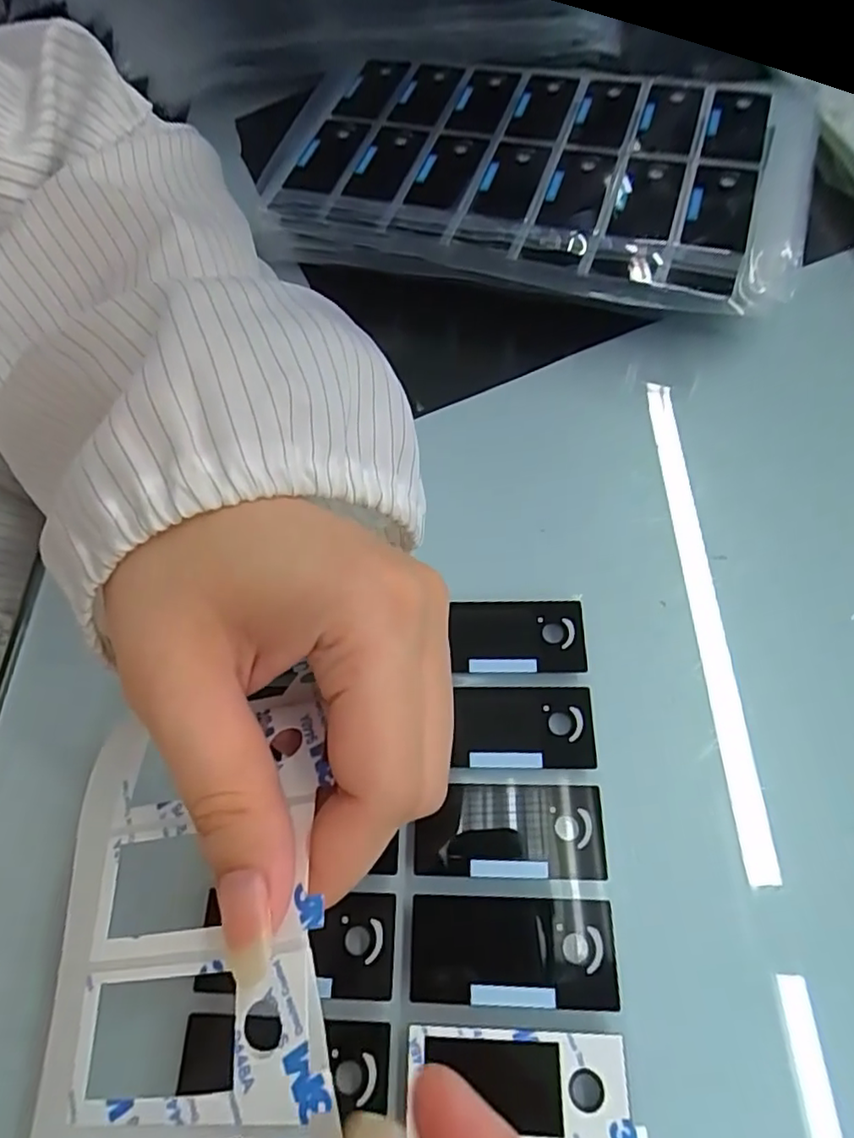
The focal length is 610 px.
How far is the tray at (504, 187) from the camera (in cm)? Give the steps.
Opposite edges: (266, 166), (806, 205)
Real size ~ 26.3 cm
Apparent size = sqrt((806 - 266)**2 + (205 - 166)**2) = 541 px
Depth = focal length * real size / apparent size = 610 * 26.3 / 541 = 29.7 cm
